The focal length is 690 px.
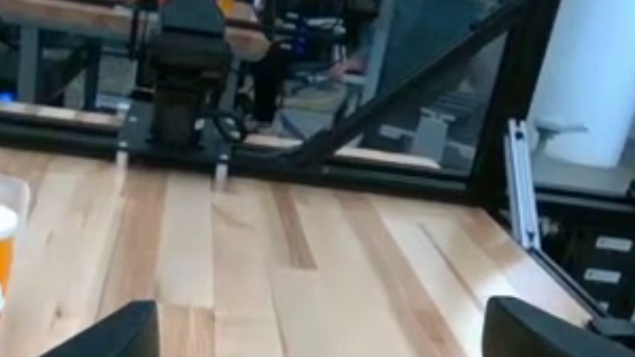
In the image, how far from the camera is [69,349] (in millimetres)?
83

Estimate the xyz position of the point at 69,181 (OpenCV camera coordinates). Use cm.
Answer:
(-24.1, 0.3, 64.9)

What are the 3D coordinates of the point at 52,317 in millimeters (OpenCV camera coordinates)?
(-171, 90, 427)

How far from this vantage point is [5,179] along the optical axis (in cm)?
62.1

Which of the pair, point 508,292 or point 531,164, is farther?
point 531,164

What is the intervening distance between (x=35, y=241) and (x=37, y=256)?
0.026 meters

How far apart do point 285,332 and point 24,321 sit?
17.2 centimetres

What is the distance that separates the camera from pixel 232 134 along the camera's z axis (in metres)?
0.780

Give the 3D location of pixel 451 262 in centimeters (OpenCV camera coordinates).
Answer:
(12.3, 7.9, 64.8)

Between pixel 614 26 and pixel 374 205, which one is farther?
pixel 614 26

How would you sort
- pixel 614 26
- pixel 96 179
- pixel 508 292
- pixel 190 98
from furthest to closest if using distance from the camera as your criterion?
pixel 614 26, pixel 190 98, pixel 96 179, pixel 508 292

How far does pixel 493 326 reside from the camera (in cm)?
10.3

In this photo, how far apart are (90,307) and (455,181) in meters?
0.502

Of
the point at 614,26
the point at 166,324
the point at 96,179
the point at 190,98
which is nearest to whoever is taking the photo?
the point at 166,324

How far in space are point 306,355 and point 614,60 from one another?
11.170 ft

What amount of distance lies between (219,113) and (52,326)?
384mm

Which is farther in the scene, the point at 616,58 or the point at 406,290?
the point at 616,58

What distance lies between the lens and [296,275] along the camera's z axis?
1.835 ft

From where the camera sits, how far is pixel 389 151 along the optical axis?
2.799ft

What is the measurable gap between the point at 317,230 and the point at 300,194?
9.1cm

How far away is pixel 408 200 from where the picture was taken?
0.795 meters

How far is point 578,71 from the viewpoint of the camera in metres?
3.484

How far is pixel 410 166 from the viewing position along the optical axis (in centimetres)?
83.2
